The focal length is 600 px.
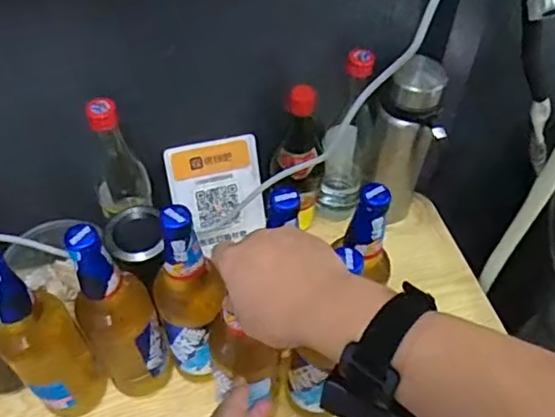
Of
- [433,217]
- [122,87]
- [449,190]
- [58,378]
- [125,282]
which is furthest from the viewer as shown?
[449,190]

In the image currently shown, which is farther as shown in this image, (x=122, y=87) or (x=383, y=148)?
(x=383, y=148)

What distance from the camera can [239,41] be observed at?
685 mm

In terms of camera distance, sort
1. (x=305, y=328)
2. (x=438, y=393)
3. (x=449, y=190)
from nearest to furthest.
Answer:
(x=438, y=393) < (x=305, y=328) < (x=449, y=190)

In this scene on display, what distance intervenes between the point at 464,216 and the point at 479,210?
0.033 meters

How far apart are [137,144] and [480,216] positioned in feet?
2.172

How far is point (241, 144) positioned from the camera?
0.749 meters

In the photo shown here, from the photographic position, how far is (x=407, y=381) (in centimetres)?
32.5

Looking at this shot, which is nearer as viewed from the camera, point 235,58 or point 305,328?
point 305,328

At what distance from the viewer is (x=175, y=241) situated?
506 millimetres

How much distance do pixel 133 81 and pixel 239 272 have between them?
371mm

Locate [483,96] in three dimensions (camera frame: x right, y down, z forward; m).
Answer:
(0.331, -0.180, 0.959)

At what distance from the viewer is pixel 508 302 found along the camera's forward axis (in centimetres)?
83.9

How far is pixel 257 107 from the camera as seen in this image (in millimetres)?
729

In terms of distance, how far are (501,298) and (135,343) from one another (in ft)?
1.732

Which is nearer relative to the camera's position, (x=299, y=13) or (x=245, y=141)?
(x=299, y=13)

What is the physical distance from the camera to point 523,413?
0.289m

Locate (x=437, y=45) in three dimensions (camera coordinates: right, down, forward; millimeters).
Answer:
(185, -189, 690)

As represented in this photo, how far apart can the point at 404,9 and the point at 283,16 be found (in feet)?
0.443

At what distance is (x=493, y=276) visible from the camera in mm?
774

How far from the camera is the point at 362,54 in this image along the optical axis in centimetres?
66.5

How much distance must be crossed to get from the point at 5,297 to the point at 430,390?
0.355 meters

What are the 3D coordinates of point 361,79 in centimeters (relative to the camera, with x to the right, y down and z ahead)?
(9.7, -14.8, 68.1)
